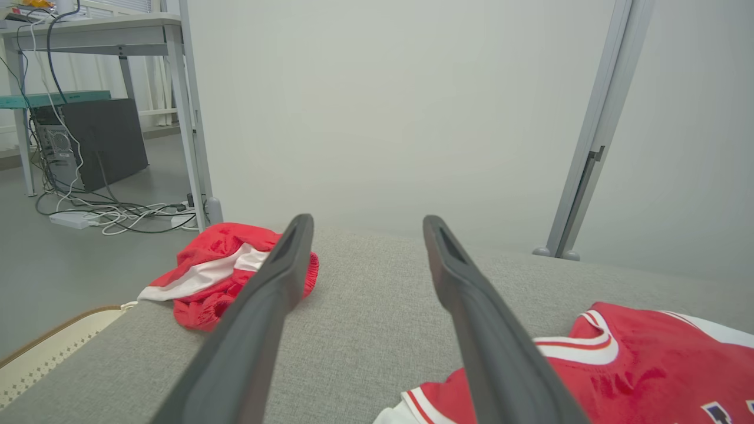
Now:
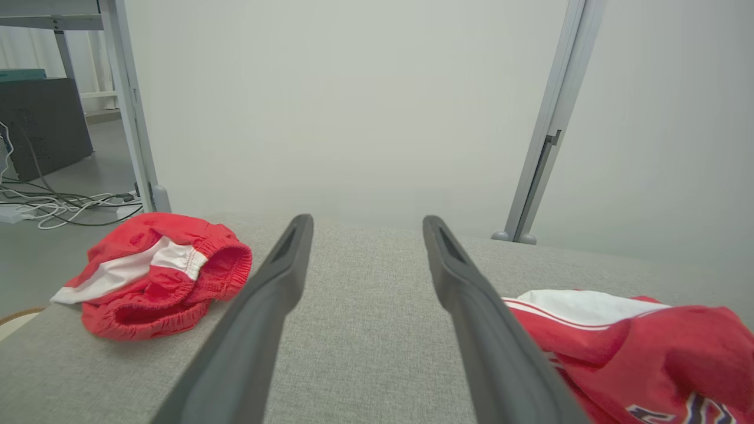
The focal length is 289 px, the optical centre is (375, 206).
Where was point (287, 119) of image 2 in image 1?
[333, 137]
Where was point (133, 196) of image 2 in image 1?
[185, 207]
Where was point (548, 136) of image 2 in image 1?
[591, 152]
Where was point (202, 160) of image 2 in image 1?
[253, 174]
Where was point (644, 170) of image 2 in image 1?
[693, 186]
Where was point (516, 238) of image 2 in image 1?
[558, 254]
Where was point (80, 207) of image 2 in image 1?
[139, 215]
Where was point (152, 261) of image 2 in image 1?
[235, 265]
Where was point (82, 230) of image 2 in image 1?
[141, 236]
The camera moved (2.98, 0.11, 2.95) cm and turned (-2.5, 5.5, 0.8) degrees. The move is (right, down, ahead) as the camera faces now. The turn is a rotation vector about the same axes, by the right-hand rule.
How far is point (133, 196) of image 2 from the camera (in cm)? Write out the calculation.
In image 1: (185, 207)
Lens distortion: small
Corrected for the turn = (185, 207) rotated by (2.5, -5.5, -0.8) degrees = (142, 197)
Disparity in x = 142 − 133 = 9 px, too small to triangulate
Depth by eye ≈ 122.8 cm
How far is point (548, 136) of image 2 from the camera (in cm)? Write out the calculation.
In image 1: (591, 152)
Lens distortion: small
Corrected for the turn = (591, 152) rotated by (2.5, -5.5, -0.8) degrees = (551, 140)
Disparity in y = 140 − 136 = 4 px, too small to triangulate
Depth by eye ≈ 64.1 cm
